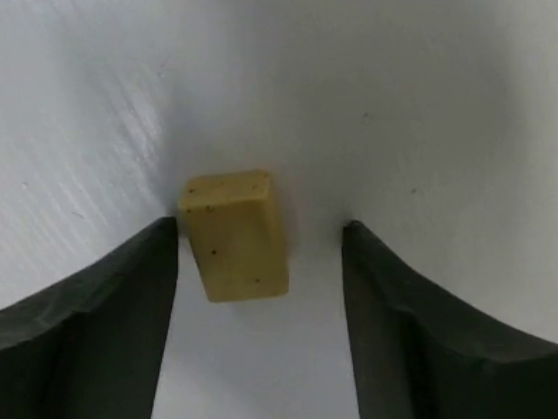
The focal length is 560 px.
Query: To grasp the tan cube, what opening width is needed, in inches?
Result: 0.9 in
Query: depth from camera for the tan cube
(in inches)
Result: 5.3 in
